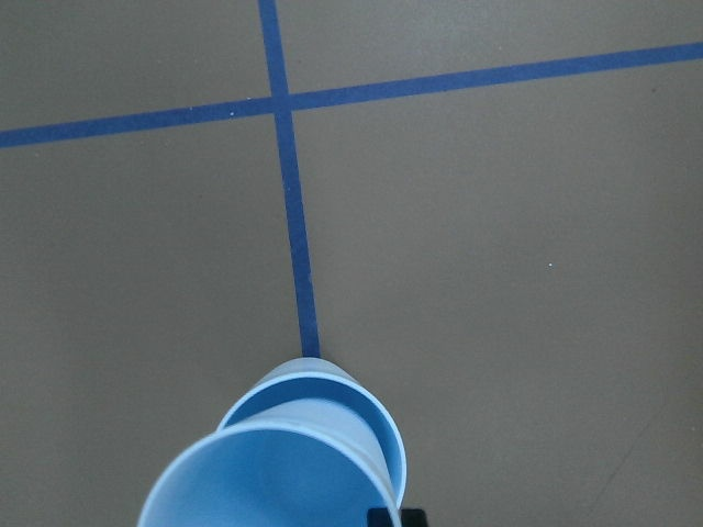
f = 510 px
From where the picture was taken, the surface at [99, 365] is about 27.3 centimetres away.
From the lens, the surface at [416, 424] is about 27.6 centimetres away.
The distance between the lens and the surface at [522, 509] is 27.7 centimetres.
The range from the camera to the surface at [168, 348] is 27.5 centimetres.
From where the picture was taken, the surface at [422, 211] is about 28.2 centimetres away.
As the crow flies, the surface at [68, 135] to the surface at [416, 424] is 24.8 centimetres.
By my estimate, the surface at [319, 231] is 27.9 centimetres from the camera.
